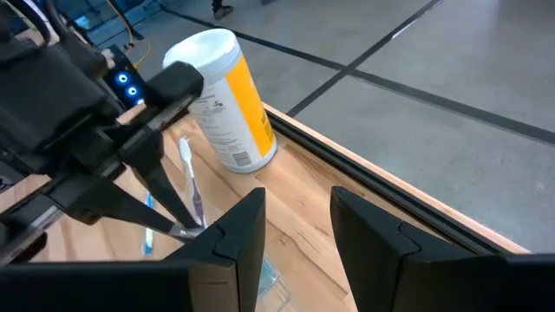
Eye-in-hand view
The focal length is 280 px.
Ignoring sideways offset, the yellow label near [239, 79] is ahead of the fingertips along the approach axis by 29.3 cm.
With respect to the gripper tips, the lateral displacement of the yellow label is 6.0 cm left.
